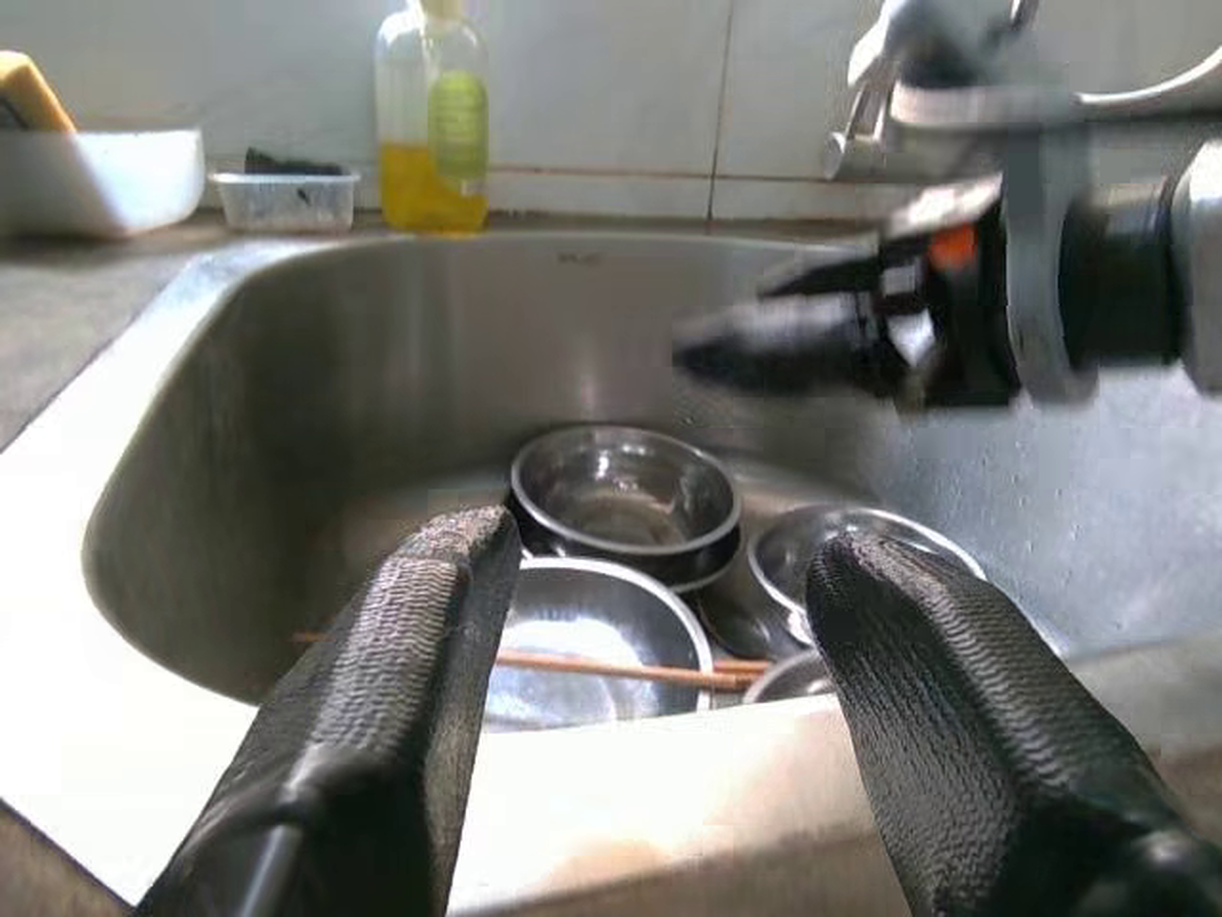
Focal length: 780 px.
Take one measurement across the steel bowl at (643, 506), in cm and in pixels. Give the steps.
Physical size ≈ 15.8 cm
Opposite edges: (510, 472), (738, 530)
Size in pixels = √((738 − 510)² + (530 − 472)²) = 235 px
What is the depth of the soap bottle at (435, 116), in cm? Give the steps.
Physical size ≈ 7.0 cm
Opposite edges: (376, 119), (487, 114)
Size in pixels = √((487 − 376)² + (119 − 114)²) = 111 px
Depth = focal length × physical size / size in pixels = 780 × 7.0 / 111 = 49.2 cm
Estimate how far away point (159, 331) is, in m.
0.294
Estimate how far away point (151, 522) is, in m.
0.209
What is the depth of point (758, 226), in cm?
62.2
